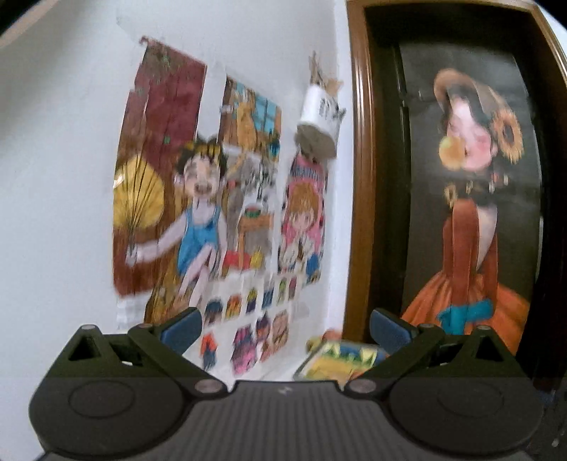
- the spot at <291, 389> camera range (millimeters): 57
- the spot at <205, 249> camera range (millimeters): 441
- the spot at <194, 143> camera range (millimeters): 390
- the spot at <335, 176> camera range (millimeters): 883
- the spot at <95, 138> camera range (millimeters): 251
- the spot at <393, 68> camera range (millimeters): 930
